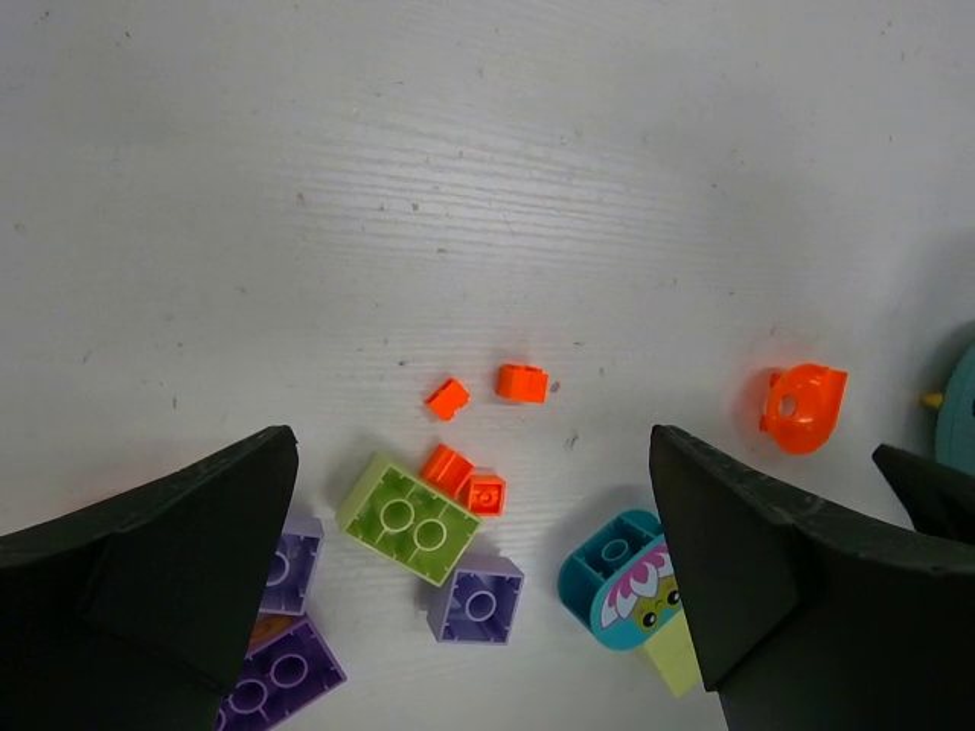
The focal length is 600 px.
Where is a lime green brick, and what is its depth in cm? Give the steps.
Location: (407, 521)
Endpoints: (356, 486), (459, 556)
Span in the image = sqrt((459 - 356)^2 + (556 - 486)^2) = 125 px
Real span ≈ 5.0 cm
Distance from the camera = focal length * real span / span in the image = 600 * 5.0 / 125 = 24.0 cm
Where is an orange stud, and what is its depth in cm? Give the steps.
Location: (800, 418)
Endpoints: (791, 453), (812, 364)
Span in the image = sqrt((812 - 791)^2 + (453 - 364)^2) = 91 px
Real span ≈ 4.6 cm
Distance from the camera = focal length * real span / span in the image = 600 * 4.6 / 91 = 30.3 cm
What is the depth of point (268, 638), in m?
0.215
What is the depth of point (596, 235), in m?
0.268
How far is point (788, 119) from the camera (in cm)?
29.9
